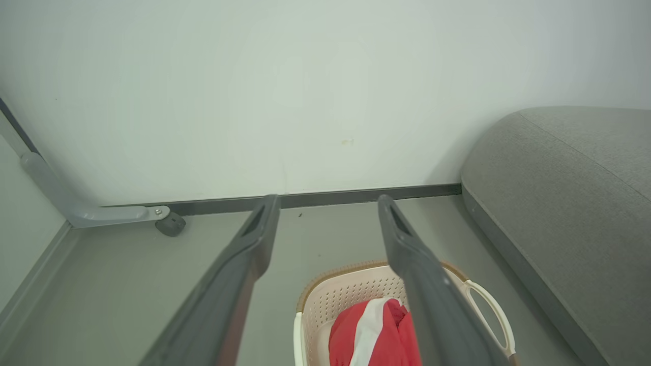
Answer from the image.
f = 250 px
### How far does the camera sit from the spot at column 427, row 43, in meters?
0.472 m

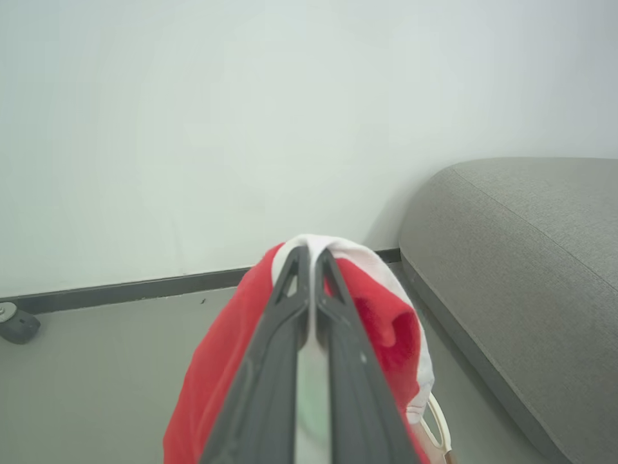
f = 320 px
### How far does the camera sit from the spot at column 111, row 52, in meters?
0.406 m

